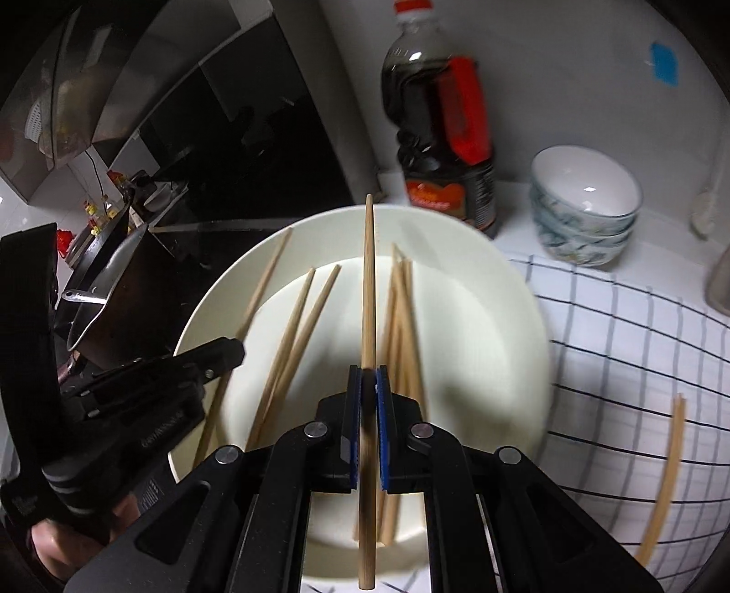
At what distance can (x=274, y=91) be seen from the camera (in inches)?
8.86

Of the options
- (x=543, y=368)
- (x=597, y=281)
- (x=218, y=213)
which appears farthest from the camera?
(x=218, y=213)

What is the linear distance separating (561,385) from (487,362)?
0.240 feet

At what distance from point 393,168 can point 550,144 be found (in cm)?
21.8

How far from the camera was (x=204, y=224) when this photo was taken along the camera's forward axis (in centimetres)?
55.3

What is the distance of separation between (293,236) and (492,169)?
0.676 ft

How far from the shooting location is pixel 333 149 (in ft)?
0.91

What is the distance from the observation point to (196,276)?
0.35m

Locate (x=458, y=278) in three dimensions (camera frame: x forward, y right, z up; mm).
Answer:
(236, 80, 29)

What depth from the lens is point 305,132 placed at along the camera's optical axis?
26.6 cm

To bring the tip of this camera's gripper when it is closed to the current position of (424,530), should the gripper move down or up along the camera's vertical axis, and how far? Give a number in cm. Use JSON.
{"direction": "down", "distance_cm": 10.5}

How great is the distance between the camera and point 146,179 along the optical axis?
562 millimetres

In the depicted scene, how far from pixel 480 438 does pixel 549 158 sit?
0.864 ft

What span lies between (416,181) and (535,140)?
161mm

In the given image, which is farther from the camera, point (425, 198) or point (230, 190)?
point (230, 190)

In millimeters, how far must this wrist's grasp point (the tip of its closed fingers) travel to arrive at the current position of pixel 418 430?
53

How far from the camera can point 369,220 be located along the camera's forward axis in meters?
0.19

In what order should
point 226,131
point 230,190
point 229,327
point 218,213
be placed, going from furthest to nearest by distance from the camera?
point 218,213 → point 230,190 → point 226,131 → point 229,327

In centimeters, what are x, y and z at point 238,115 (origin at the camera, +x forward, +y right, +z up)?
(26.8, -16.4, 25.0)

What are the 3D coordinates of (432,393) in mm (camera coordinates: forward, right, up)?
(194, 47, -60)

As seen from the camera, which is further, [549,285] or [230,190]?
[230,190]

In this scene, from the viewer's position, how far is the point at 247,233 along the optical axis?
457mm

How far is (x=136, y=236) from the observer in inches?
10.96

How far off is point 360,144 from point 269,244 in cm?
18.1

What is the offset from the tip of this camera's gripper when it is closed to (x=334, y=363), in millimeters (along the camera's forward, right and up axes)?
(102, -28, -7)

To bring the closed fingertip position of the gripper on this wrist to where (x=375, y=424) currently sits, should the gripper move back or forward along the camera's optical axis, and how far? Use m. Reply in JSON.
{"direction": "back", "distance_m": 0.025}
